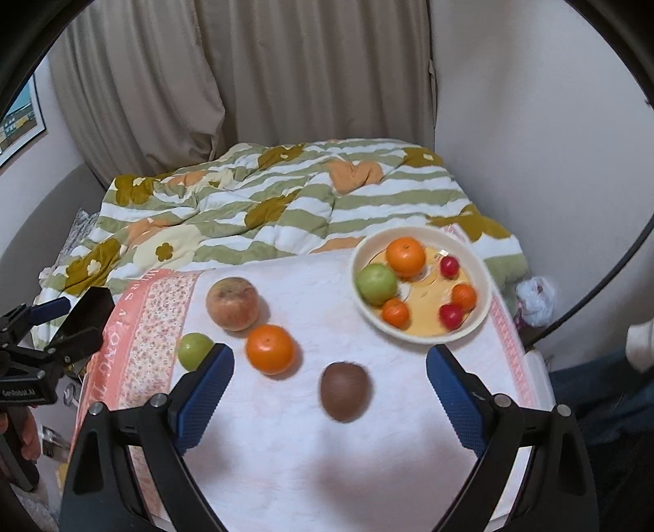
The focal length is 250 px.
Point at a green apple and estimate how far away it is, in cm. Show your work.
Position in the image: (375, 281)
Opposite edges: (365, 266), (388, 300)
Size in pixels = √((388 - 365)² + (300 - 266)²) = 41 px
True size ≈ 5.0 cm
Depth = focal length · true size / size in pixels = 250 · 5.0 / 41 = 30.5 cm
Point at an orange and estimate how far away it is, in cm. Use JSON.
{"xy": [269, 344], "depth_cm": 26.0}
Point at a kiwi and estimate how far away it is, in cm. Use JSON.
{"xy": [346, 386], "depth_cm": 23.1}
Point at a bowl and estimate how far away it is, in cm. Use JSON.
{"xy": [432, 237], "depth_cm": 37.2}
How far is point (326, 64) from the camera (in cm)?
91.3
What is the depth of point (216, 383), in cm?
8.9
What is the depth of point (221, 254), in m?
0.690
